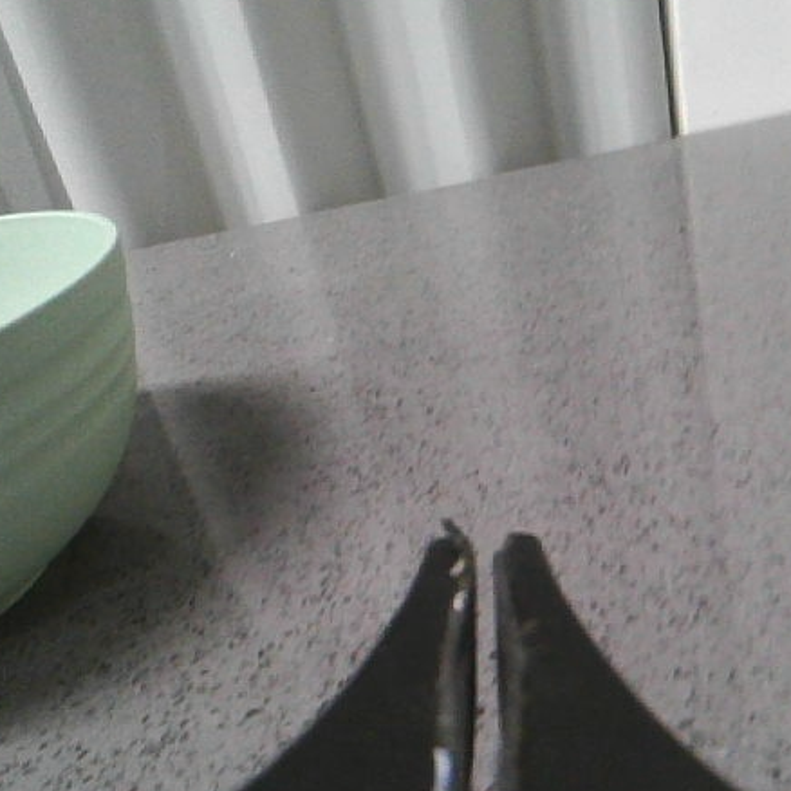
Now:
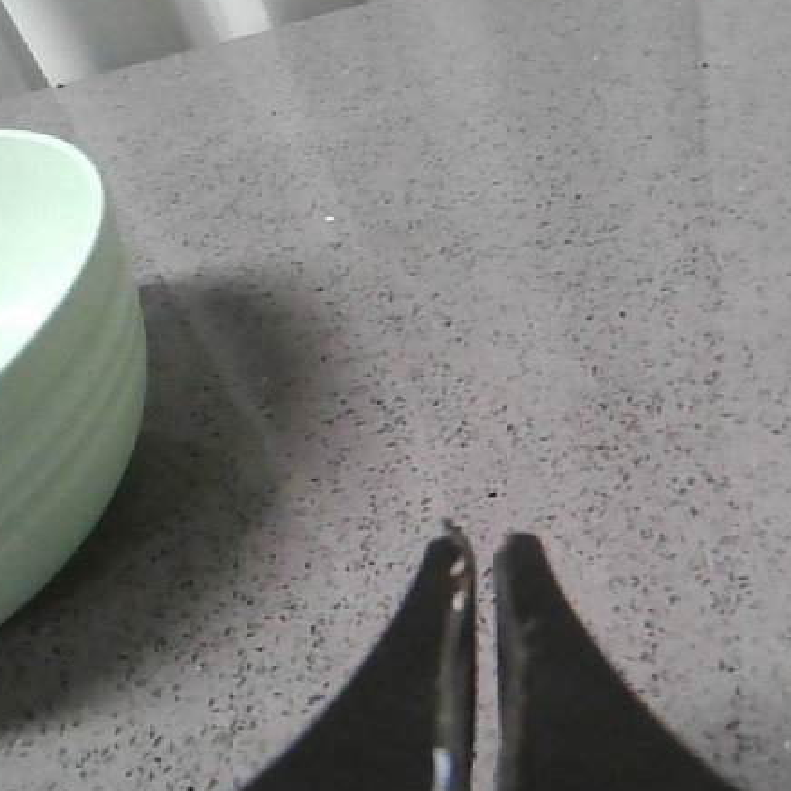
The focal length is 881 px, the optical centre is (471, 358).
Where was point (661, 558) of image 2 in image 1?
[621, 585]
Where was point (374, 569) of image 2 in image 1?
[331, 602]
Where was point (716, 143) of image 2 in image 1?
[689, 280]
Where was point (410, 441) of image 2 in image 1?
[381, 500]
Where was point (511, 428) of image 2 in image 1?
[481, 487]
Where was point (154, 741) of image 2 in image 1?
[79, 754]
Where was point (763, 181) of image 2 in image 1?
[731, 304]
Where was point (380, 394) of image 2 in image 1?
[356, 465]
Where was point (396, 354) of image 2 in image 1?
[376, 435]
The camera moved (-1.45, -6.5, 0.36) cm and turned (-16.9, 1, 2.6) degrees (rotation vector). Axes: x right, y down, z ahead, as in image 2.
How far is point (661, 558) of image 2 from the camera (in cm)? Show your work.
Match in image 1: (621, 585)
Lens distortion: small
Without the rotation = (621, 585) rotated by (16.9, -1, -2.6) degrees = (605, 314)
Parallax in y = 314 - 558 = -244 px
Pixels from centre = 314 - 358 = -44 px
Depth = (focal length * move down - pixels from centre * move ahead) / parallax = (881 * (-6.5) - (-44) * 0.36) / (-244) = (-5726.5 - (-15.84)) / (-244) = -5710.66 / (-244) = 23.4 cm
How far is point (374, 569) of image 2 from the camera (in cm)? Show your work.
Match in image 1: (331, 602)
Lens distortion: small
Without the rotation = (331, 602) rotated by (16.9, -1, -2.6) degrees = (326, 343)
Parallax in y = 343 - 569 = -226 px
Pixels from centre = 343 - 358 = -15 px
Depth = (focal length * move down - pixels from centre * move ahead) / parallax = (881 * (-6.5) - (-15) * 0.36) / (-226) = (-5726.5 - (-5.4)) / (-226) = -5721.1 / (-226) = 25.3 cm
